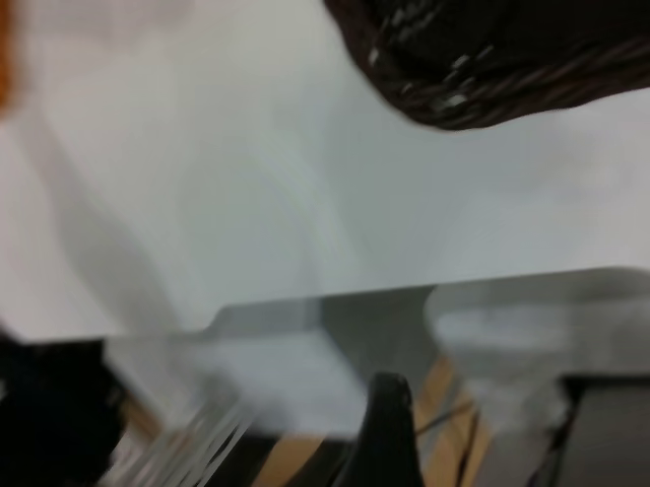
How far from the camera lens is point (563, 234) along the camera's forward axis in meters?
0.328

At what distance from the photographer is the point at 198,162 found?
45.3cm

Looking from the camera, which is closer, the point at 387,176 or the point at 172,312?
the point at 387,176

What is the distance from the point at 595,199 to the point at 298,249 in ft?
0.691

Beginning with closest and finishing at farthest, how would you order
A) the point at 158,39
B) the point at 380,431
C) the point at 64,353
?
the point at 380,431 < the point at 158,39 < the point at 64,353

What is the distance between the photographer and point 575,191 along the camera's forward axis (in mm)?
310

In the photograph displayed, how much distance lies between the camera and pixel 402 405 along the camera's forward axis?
4.30 inches

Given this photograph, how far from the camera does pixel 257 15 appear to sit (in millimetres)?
351

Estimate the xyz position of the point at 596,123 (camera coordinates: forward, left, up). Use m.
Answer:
(0.287, -0.128, 0.058)

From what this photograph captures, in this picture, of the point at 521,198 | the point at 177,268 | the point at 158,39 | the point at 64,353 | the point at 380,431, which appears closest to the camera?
the point at 380,431

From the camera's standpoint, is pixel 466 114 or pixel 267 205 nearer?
pixel 466 114

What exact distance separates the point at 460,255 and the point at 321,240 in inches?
4.05

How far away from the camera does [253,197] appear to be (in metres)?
0.443

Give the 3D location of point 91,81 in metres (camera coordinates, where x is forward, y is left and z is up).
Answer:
(0.464, 0.169, 0.125)

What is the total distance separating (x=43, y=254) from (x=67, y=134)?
0.692 feet

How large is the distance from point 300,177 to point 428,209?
0.090 meters

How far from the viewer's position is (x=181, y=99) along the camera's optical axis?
42.5 centimetres

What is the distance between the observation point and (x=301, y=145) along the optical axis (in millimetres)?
391

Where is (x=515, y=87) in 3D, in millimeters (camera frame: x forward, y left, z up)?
(219, -69, 57)

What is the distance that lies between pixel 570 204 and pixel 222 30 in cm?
22.1

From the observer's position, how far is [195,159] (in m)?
0.452

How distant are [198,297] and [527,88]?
407 millimetres
